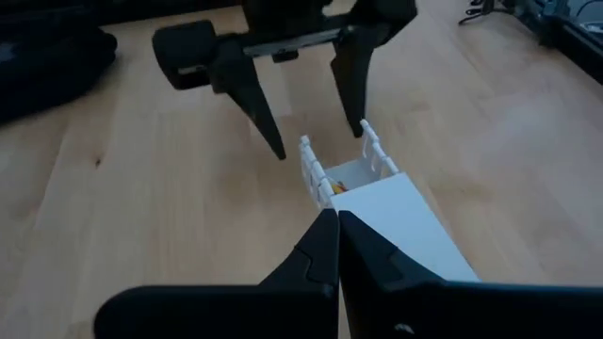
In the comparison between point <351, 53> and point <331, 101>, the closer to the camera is point <351, 53>.
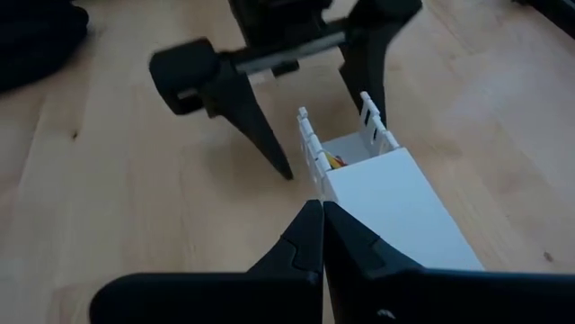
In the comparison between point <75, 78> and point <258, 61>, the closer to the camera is point <258, 61>.
